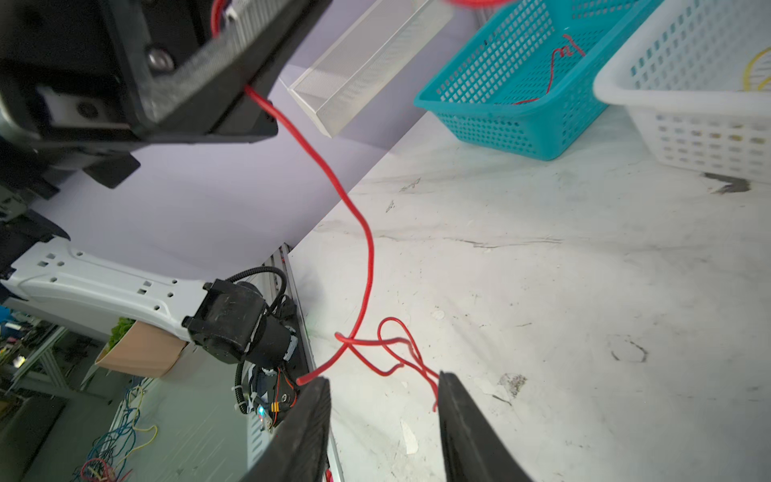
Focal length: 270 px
fingertip distance (the white basket at x=673, y=74)	37.5 cm
